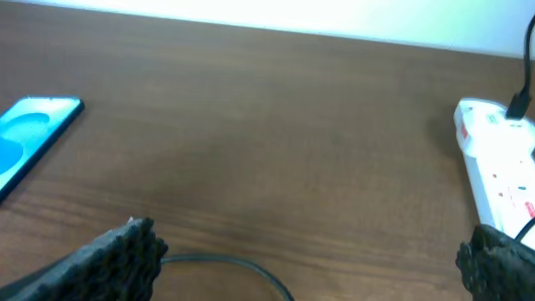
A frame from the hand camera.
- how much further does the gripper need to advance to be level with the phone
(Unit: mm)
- 244 millimeters
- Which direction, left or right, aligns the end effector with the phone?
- left
